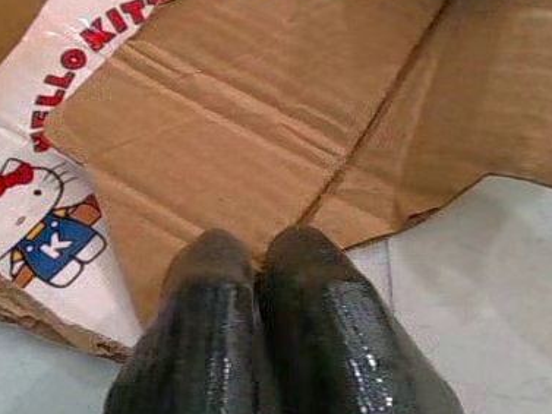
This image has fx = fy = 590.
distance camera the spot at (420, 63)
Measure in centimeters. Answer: 13.7 centimeters.
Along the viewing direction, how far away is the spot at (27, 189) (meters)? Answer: 0.128 meters.
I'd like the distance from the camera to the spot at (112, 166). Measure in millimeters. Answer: 122 millimeters.
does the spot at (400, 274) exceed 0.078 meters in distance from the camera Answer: Yes.
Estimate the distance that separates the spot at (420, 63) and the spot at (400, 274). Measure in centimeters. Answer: 5.4 centimeters.
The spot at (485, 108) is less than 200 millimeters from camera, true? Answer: Yes.
